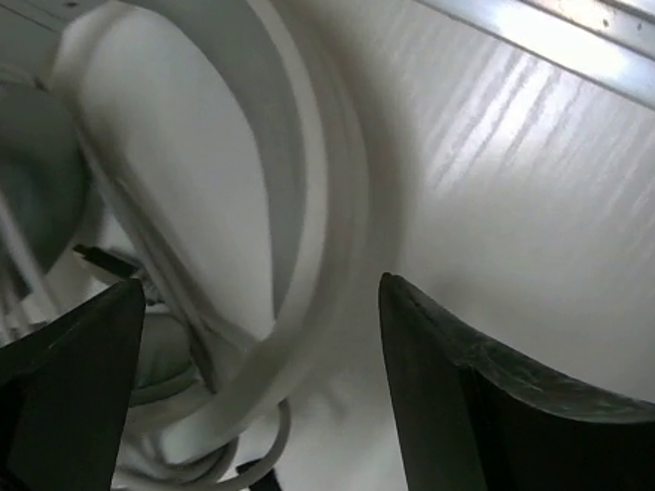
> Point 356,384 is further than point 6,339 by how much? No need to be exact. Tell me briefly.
Approximately 48mm.
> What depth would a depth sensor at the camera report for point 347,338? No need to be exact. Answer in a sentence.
Point 347,338 sits about 208mm away.
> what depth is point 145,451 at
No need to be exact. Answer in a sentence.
I'd estimate 159mm.
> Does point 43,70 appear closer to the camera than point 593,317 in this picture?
No
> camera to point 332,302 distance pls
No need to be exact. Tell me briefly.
About 163mm.
